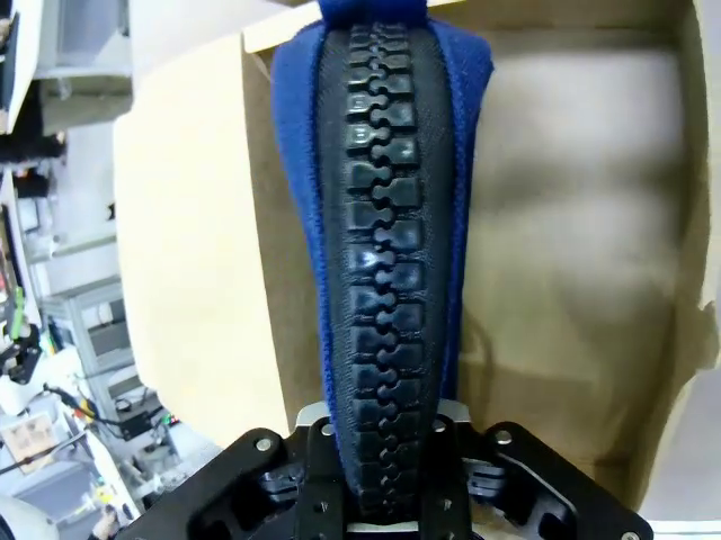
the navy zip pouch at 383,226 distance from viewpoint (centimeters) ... 6.9
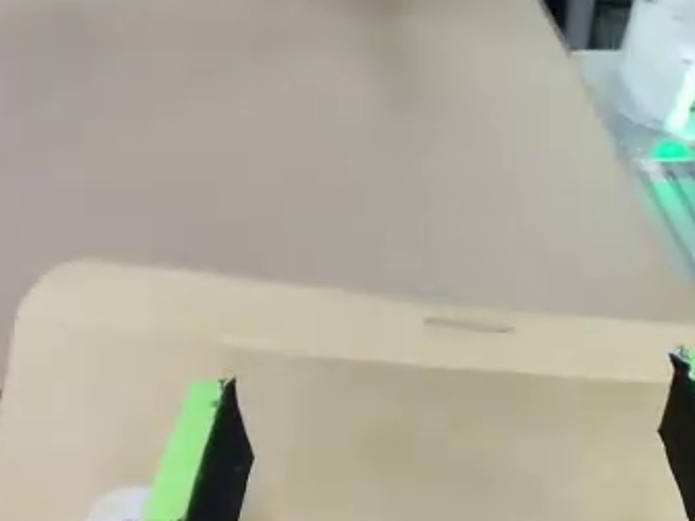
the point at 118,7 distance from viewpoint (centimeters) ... 65.4
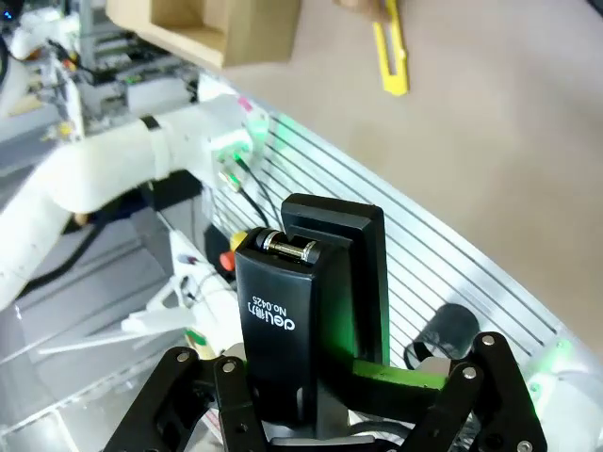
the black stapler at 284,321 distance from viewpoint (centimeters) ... 9.0
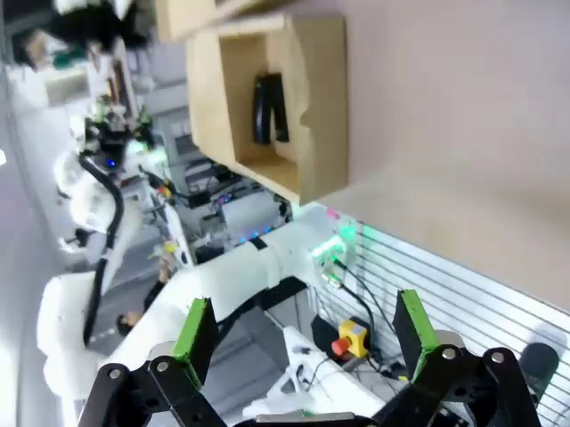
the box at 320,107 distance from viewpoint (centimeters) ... 36.8
